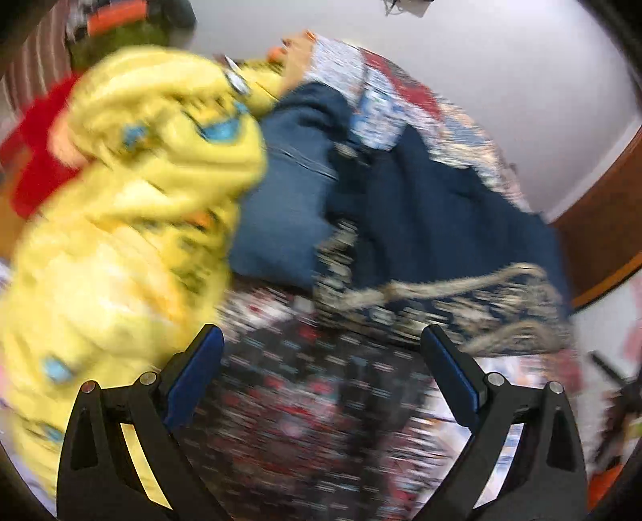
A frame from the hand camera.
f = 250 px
For my depth test, please say which of the crumpled yellow printed garment at [133, 209] and the point at [299, 74] is the farther object.
the point at [299, 74]
Can you measure the point at [320, 275] to the crumpled yellow printed garment at [133, 209]? Report lengths in millimetres.
168 mm
distance from camera to the point at [401, 99]? Report lengths in millimetres.
402 mm
Determine the distance from the point at [220, 279] to the point at [503, 185]. Report lengths in millimetres.
646 mm
How far into the scene is the point at [220, 279], counting from the camera? Report lengths in millimetres.
205 mm
Which is further into the scene, the point at [320, 275] or the point at [503, 185]?
the point at [503, 185]
